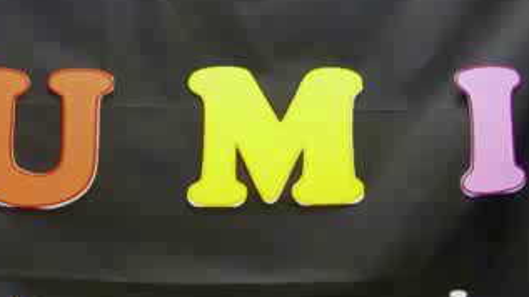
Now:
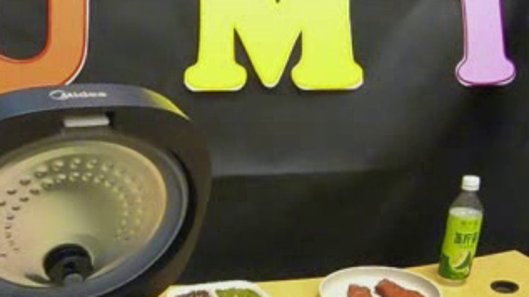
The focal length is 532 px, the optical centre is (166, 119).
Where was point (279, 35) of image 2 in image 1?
[280, 153]
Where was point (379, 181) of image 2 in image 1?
[375, 291]
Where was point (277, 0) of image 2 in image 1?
[280, 118]
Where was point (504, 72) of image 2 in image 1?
[513, 180]
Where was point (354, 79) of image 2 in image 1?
[354, 194]
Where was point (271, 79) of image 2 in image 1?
[271, 195]
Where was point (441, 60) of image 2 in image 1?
[445, 172]
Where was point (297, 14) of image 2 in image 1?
[300, 131]
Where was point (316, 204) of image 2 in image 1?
out of view
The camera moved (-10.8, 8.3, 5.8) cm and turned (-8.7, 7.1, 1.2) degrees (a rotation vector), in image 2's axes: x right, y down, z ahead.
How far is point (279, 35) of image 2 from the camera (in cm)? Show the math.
Match in image 1: (280, 153)
Lens distortion: too large to triangulate
Estimated depth ≈ 89.8 cm
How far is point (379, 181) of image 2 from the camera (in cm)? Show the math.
Match in image 1: (375, 291)
Lens distortion: too large to triangulate
Estimated depth ≈ 94.7 cm
